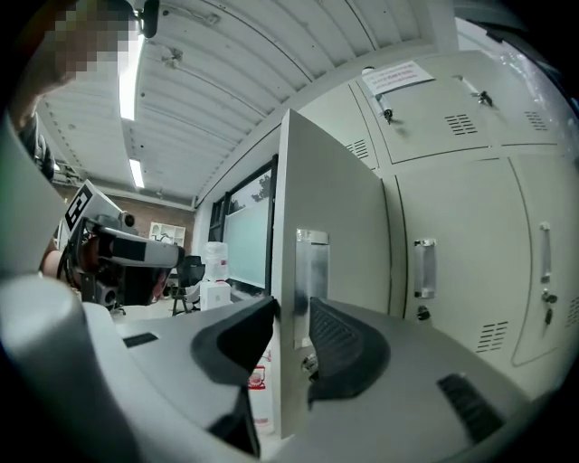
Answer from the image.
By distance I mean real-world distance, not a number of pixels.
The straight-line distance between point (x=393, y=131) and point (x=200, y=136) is 2.5 m.
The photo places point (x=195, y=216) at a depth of 3.9 m.
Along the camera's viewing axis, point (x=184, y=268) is 1.9 m out.
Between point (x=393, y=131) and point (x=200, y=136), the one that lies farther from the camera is point (x=200, y=136).
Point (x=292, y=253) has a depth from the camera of 0.1 m.
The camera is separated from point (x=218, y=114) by 1.3 m.
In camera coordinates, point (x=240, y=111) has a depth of 1.3 m.
